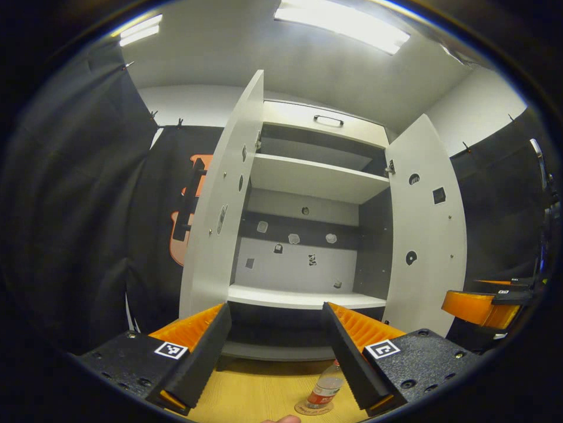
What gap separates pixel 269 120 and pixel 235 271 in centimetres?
63.3

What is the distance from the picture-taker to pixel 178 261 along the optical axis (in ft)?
2.475

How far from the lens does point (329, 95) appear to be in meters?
1.777

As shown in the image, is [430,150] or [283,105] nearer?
[430,150]

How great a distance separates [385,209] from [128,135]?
1.206 metres

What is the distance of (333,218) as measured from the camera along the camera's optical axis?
0.789m

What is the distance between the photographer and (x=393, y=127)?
6.638 ft

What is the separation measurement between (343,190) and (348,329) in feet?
2.134

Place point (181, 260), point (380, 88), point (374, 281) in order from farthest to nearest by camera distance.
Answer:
point (380, 88) → point (181, 260) → point (374, 281)

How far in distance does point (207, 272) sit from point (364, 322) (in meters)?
0.204

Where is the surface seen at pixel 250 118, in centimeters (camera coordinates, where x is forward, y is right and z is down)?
(34.5, -6.4, -22.1)

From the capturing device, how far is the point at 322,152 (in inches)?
28.72

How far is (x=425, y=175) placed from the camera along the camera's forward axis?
0.383 metres

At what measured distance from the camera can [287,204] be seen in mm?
787

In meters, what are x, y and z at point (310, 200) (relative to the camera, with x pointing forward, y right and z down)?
(0.805, 0.125, -0.054)

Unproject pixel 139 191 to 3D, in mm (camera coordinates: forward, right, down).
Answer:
(767, -736, -124)

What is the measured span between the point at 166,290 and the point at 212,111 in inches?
60.75

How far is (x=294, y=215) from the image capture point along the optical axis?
77.5 cm

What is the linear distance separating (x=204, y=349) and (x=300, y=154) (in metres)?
0.793

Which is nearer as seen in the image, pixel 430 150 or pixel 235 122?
pixel 235 122

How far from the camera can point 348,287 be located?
2.312 ft

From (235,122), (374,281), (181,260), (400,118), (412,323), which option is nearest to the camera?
(235,122)

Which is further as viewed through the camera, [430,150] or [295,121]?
[295,121]
